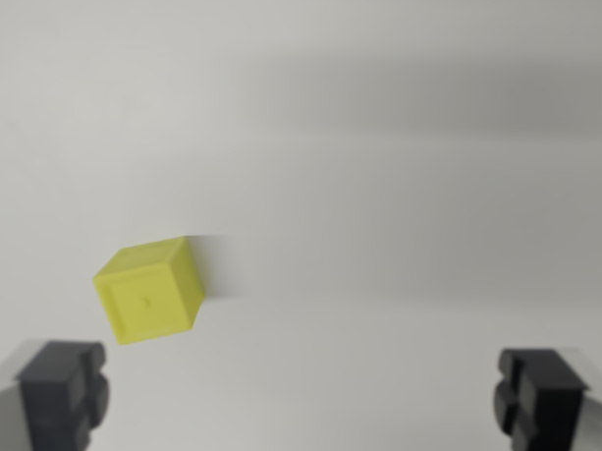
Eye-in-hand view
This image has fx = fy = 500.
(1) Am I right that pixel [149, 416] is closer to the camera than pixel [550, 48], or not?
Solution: no
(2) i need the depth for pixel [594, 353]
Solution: The camera sees pixel [594, 353] at a depth of 16.6 in.
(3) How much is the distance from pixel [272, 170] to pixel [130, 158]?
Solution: Straight-line distance, pixel [272, 170] to pixel [130, 158]: 4.1 in.
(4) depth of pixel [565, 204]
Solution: The picture puts pixel [565, 204] at a depth of 15.0 in.
